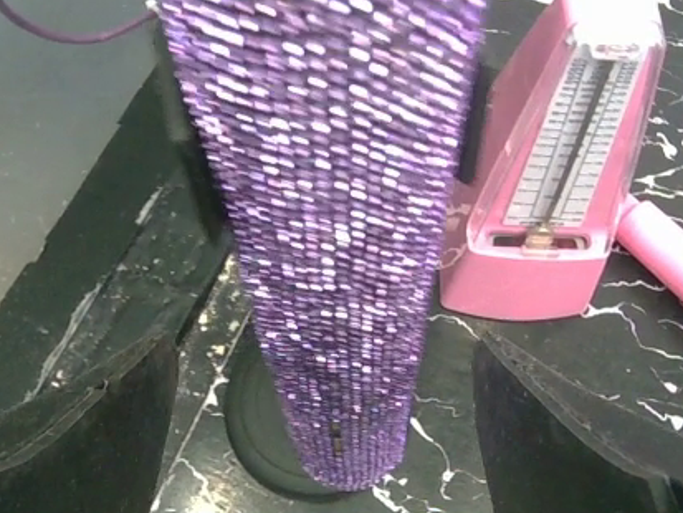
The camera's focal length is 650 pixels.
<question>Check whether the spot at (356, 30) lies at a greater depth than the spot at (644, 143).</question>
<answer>no</answer>
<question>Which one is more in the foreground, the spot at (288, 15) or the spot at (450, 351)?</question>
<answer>the spot at (288, 15)</answer>
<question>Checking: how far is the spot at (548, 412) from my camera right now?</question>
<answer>9.7 centimeters</answer>
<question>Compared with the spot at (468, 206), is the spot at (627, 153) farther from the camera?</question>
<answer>no</answer>
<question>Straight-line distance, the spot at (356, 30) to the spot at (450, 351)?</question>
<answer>33.9 centimeters</answer>
